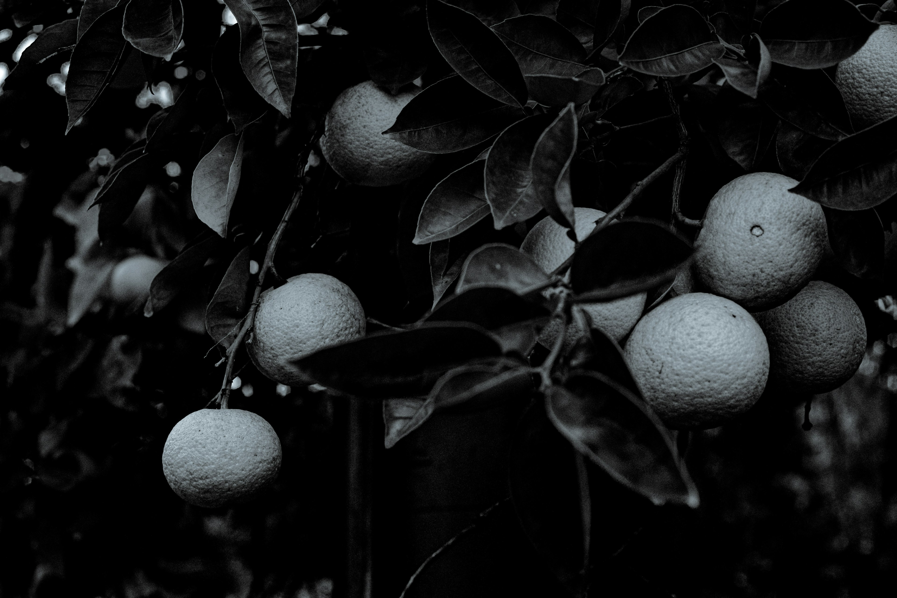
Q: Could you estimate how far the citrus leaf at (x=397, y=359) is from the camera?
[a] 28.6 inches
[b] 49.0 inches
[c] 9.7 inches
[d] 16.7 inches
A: d
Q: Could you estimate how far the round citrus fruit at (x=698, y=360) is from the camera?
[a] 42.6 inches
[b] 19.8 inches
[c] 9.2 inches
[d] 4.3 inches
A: b
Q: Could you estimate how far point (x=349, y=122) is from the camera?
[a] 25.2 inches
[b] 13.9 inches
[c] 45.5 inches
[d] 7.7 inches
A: a
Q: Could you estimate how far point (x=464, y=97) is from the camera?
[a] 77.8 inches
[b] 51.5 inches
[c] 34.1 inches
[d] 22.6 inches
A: d
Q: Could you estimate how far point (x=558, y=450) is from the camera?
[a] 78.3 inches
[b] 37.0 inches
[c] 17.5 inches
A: c
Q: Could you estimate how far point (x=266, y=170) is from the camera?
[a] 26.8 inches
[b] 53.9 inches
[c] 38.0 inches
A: a
